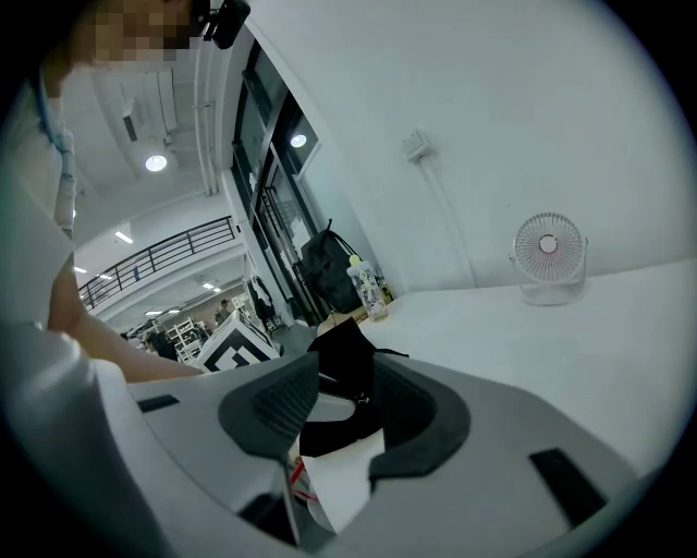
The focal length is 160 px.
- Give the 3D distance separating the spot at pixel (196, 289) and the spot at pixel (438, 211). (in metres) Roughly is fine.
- It comes to 5.3 m.
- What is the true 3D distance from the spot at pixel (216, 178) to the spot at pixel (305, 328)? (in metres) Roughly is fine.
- Around 5.0 m.
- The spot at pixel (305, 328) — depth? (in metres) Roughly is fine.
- About 3.1 m from the camera.
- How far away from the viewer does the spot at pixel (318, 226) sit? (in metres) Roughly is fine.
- About 1.7 m from the camera.
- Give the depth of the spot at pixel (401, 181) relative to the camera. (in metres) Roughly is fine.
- Around 0.5 m.
